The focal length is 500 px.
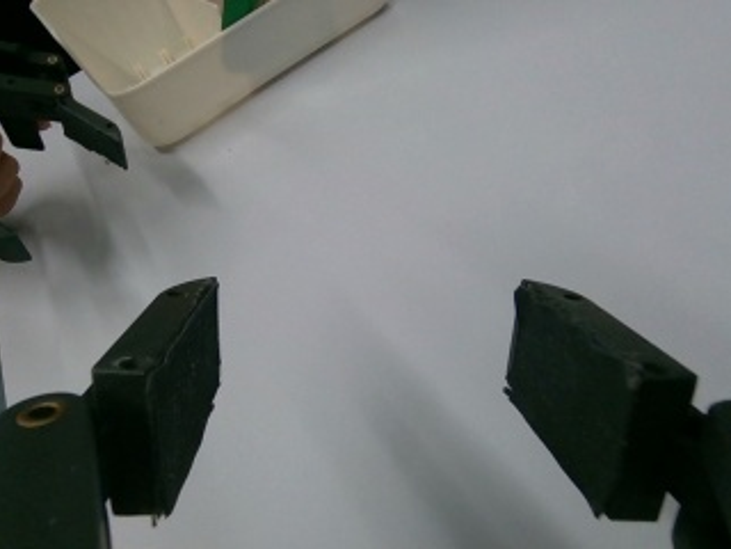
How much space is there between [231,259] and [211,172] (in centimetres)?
8.4

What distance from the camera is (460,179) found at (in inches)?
9.28

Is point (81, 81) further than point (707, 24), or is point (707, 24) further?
point (81, 81)

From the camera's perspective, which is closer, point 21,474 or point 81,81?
point 21,474

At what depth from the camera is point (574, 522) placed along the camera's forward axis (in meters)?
0.139

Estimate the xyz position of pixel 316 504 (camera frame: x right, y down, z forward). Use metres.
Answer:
(-0.016, 0.075, 0.160)

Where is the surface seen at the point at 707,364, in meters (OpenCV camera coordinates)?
(0.100, 0.027, 0.157)

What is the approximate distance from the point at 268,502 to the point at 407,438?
0.052 metres

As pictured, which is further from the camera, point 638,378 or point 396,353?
point 396,353

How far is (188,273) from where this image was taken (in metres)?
0.249

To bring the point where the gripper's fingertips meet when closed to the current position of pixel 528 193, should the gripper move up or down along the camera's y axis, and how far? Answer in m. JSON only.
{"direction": "up", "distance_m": 0.041}

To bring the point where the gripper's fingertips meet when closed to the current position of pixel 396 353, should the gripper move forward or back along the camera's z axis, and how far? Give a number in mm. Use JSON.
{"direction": "forward", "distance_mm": 75}

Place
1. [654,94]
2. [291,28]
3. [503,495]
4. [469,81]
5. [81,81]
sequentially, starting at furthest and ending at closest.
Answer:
[81,81], [291,28], [469,81], [654,94], [503,495]

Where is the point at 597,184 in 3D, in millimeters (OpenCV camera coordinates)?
(93, -37, 211)

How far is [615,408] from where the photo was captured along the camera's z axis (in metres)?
0.073

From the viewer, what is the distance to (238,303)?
226 millimetres

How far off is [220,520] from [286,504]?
24 mm

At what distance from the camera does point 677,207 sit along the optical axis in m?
0.194

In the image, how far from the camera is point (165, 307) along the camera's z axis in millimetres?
84

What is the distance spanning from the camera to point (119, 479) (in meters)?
0.067

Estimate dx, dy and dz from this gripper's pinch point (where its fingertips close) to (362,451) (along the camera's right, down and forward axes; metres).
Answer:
(0.001, 0.053, 0.054)

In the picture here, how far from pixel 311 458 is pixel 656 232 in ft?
0.484

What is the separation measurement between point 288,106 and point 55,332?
19.7 centimetres

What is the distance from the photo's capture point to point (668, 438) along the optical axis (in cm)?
7.2

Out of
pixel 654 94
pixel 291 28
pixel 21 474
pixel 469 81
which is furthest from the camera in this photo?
pixel 291 28

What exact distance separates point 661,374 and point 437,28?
1.038 feet

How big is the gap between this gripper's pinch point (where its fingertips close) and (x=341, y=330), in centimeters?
8.9
